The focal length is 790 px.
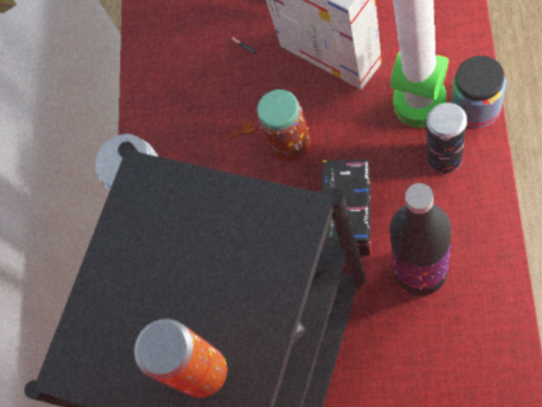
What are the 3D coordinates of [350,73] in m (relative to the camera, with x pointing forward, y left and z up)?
(1.245, -0.125, 0.203)

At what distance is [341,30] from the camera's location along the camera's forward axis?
3.727 ft

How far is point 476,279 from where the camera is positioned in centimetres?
112.9

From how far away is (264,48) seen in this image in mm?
1333

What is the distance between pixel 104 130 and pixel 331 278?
976 millimetres

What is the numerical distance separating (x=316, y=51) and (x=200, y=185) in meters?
0.458

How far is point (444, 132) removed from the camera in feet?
3.525

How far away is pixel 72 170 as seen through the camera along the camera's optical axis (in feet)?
5.250

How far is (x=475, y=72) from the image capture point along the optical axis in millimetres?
1136

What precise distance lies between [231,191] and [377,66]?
502mm

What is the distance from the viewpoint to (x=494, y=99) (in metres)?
1.136

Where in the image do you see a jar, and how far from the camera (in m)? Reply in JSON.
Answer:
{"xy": [283, 125], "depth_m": 1.138}

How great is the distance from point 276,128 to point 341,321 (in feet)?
0.967

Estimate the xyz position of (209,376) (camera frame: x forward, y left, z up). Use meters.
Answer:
(0.741, 0.059, -0.164)

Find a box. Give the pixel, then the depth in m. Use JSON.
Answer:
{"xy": [321, 9], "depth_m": 1.119}

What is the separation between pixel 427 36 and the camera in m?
1.009

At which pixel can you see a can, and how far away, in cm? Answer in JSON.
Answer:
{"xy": [180, 358], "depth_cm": 67.4}
